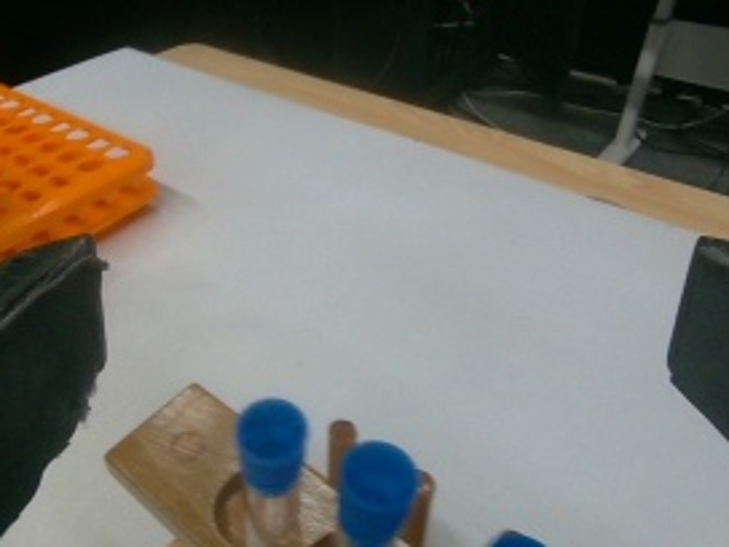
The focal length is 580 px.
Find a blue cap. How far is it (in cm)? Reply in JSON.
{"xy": [269, 424], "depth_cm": 13.0}
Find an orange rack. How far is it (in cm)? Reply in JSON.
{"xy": [60, 172], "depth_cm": 37.1}
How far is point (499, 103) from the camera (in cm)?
200.9
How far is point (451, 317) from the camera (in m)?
0.329
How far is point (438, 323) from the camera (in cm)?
32.6
